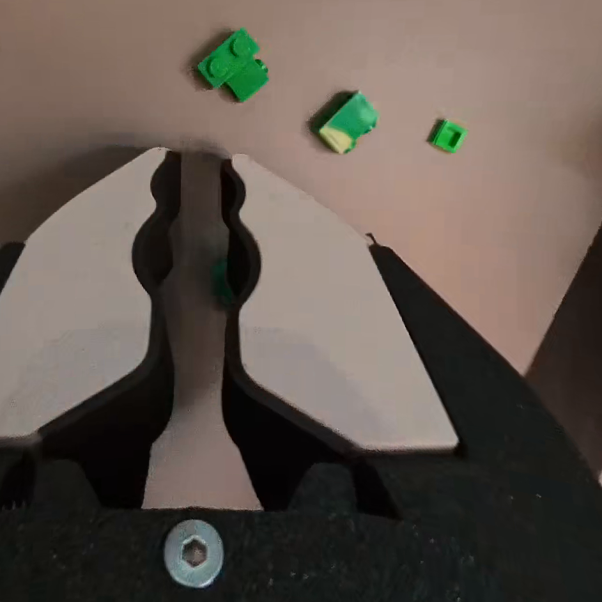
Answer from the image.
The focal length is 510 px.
What's the 3D distance the tiny green square seen at <448, 135> to pixel <568, 378> in mm?
99 millimetres

In this picture, how far from the camera is pixel <476, 270> in mm?
182 millimetres

Can you estimate how far pixel <476, 270> is from pixel <33, 525> in mm?
157 millimetres

Relative to the camera, is pixel <33, 525> nearer than the tiny green square seen at <448, 135>? Return a boolean.
true

Roughly how far is pixel <480, 45> from pixel <27, 204> in the actual scene in mm?
141 millimetres

Tell me how much more distant pixel <480, 45> is than pixel <27, 204>. (in mm)
23 millimetres

